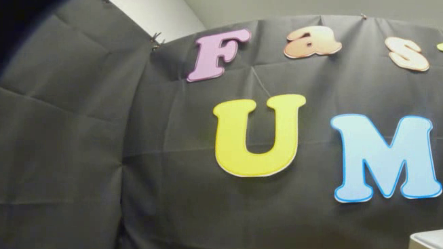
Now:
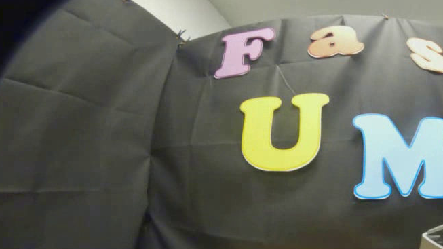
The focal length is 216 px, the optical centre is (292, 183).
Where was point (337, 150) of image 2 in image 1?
[315, 152]
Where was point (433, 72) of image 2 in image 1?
[411, 71]
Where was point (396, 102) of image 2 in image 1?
[375, 102]
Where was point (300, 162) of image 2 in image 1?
[277, 166]
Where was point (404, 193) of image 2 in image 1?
[387, 194]
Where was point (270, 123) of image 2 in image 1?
[245, 127]
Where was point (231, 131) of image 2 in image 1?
[205, 136]
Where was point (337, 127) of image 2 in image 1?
[315, 128]
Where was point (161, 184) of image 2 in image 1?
[135, 193]
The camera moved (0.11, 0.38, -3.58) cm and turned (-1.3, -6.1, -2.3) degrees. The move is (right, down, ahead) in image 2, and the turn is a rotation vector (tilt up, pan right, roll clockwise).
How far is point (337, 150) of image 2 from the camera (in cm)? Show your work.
Same point in image 1: (315, 152)
Lens distortion: too large to triangulate
Depth by eye ≈ 79.2 cm
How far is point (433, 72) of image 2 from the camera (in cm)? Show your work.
Same point in image 1: (411, 71)
Lens distortion: too large to triangulate
Depth by eye ≈ 73.1 cm
